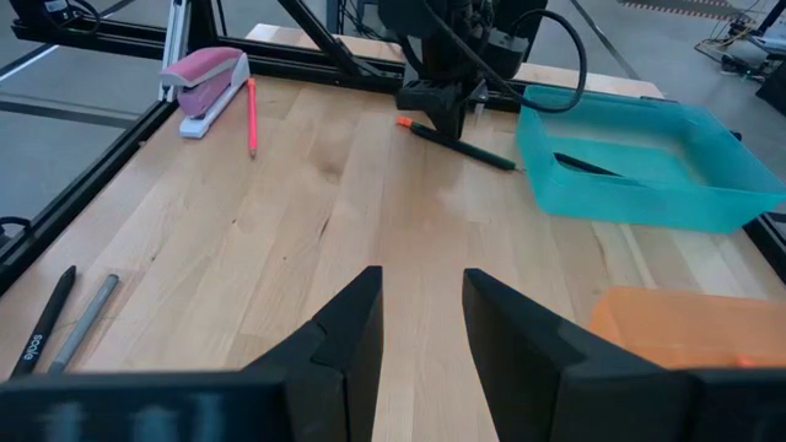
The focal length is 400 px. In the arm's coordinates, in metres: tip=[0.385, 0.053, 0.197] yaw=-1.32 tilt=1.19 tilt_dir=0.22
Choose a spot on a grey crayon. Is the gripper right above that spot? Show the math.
Grey crayon: at (75, 339)
Going straight down, the gripper lands: below the image
Error right in the image ≈ -0.228 m
Error up in the image ≈ 0.084 m
Image right, in the arm's axes = (cos(yaw), sin(yaw)) = (cos(-1.32), sin(-1.32)) = (0.248, -0.969)
Image up, in the arm's axes = (-sin(yaw), cos(yaw)) = (0.969, 0.248)
Move = error right × image right + error up × image up = -0.228 × (0.248, -0.969) + 0.084 × (0.969, 0.248) = (0.025, 0.242) m
Goal = tip + move = (0.385, 0.053) + (0.025, 0.242) = (0.410, 0.295) m
Length of the move = √(0.025² + 0.242²) = 0.243 m
Lined up (within 0.02 m)? 0.243 ≥ 0.02, so no
